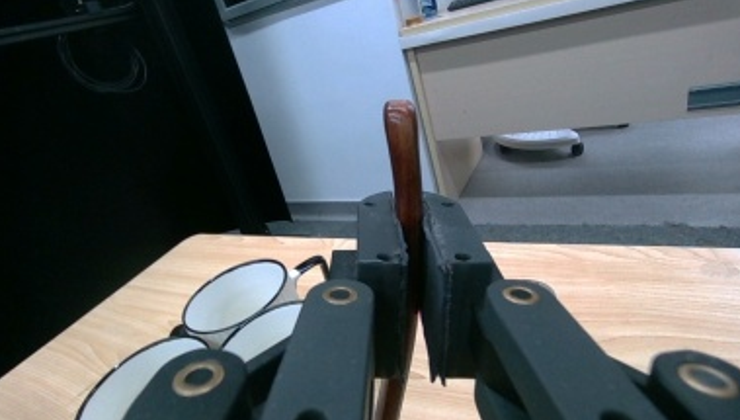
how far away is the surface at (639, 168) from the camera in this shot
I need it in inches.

Roughly 62.3 in.

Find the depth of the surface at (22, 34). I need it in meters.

The depth is 1.169 m.

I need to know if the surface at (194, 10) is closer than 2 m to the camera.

Yes.

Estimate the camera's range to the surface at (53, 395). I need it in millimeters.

About 440 mm from the camera.

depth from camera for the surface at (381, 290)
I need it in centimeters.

The camera is 7.8 cm from the surface at (381, 290).

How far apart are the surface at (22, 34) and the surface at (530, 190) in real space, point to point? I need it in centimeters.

Estimated: 173.8 cm.

